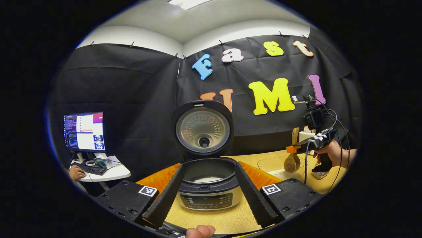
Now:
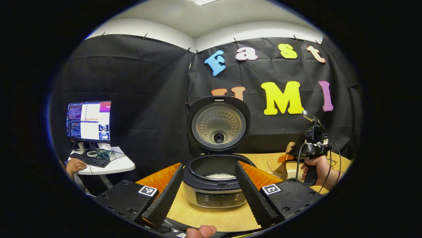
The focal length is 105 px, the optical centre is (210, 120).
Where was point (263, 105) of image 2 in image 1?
[253, 106]
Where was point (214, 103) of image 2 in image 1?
[194, 109]
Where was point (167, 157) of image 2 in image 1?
[163, 164]
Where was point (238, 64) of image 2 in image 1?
[225, 66]
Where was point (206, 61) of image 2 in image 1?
[193, 66]
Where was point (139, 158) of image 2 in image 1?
[135, 165]
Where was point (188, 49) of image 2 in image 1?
[176, 55]
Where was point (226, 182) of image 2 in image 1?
[208, 186]
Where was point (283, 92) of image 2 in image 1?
[271, 90]
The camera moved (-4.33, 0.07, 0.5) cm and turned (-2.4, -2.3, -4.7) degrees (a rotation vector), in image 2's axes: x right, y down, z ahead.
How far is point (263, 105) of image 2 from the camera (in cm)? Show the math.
Same point in image 1: (253, 106)
Lens distortion: too large to triangulate
Depth ~ 69.2 cm
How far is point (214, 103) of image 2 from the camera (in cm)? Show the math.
Same point in image 1: (194, 109)
Lens distortion: small
With the camera's turn undone = (194, 109) rotated by (2.4, 2.3, 4.7) degrees = (199, 103)
Parallax in x = 199 - 214 = -15 px
Pixels from centre = 199 - 210 = -11 px
Depth = (focal length * move right - pixels from centre * move ahead) / parallax = (105 * (-4.33) - (-11) * 0.5) / (-15) = (-454.65 - (-5.5)) / (-15) = -449.15 / (-15) = 29.9 cm
